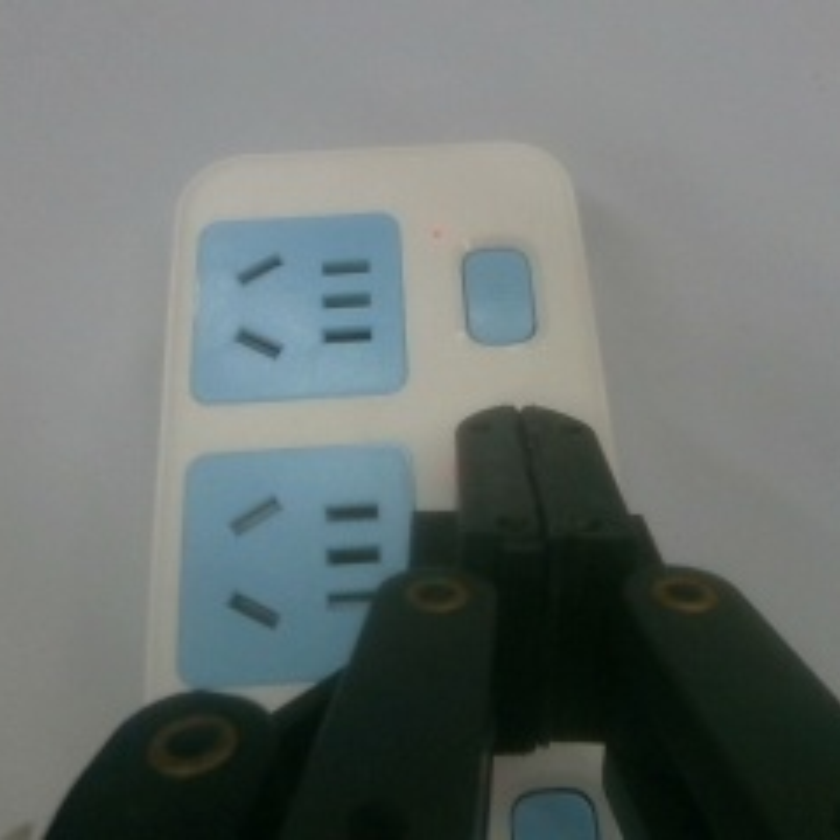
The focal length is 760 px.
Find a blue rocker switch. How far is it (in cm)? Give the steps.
Location: (498, 295)
Opposite edges: (463, 295), (533, 295)
Apparent size = 533 - 463 = 70 px
True size: about 1.2 cm
Distance = focal length * true size / apparent size = 760 * 1.2 / 70 = 13.0 cm
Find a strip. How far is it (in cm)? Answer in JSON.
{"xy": [376, 351], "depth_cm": 12.3}
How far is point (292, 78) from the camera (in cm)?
17.8
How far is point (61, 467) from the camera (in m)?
0.14
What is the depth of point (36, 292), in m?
0.16
